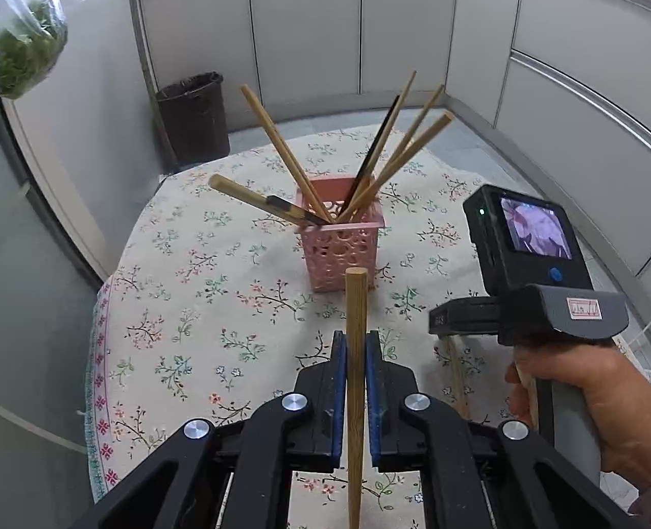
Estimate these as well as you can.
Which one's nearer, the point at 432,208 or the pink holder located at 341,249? pink holder located at 341,249
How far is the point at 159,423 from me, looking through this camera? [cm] 25.4
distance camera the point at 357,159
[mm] 502
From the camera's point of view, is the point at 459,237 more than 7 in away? yep
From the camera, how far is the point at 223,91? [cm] 106.1
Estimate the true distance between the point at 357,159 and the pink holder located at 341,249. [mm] 265
